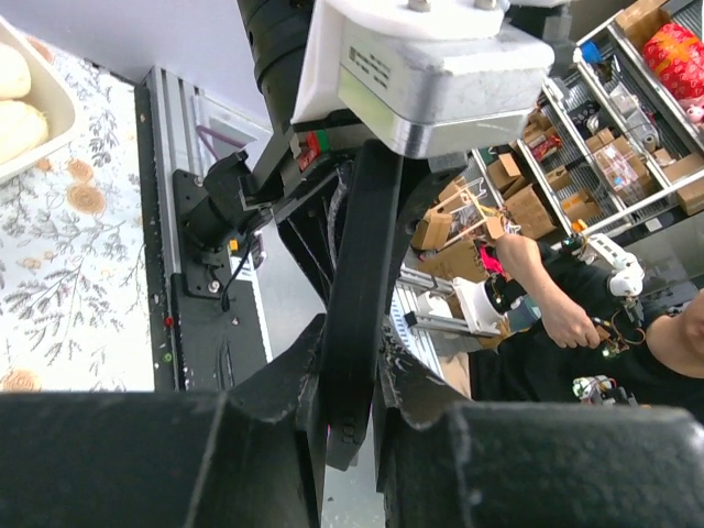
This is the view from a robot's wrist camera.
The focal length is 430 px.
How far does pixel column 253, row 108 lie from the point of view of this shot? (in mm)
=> 821 mm.
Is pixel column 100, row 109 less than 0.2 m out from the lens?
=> No.
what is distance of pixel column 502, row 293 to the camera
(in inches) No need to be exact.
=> 43 in.
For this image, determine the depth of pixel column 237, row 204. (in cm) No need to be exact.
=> 50 cm.
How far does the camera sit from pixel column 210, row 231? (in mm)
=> 554 mm.
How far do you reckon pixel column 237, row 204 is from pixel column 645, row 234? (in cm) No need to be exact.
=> 387 cm.
